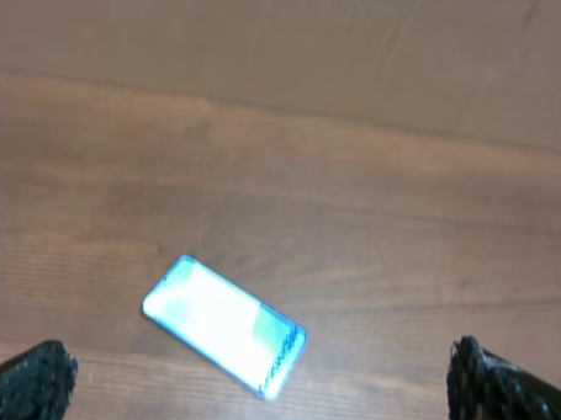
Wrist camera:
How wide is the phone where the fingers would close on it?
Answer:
~7.4 cm
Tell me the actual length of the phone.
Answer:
~15.9 cm
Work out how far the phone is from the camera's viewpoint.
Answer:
~40.0 cm
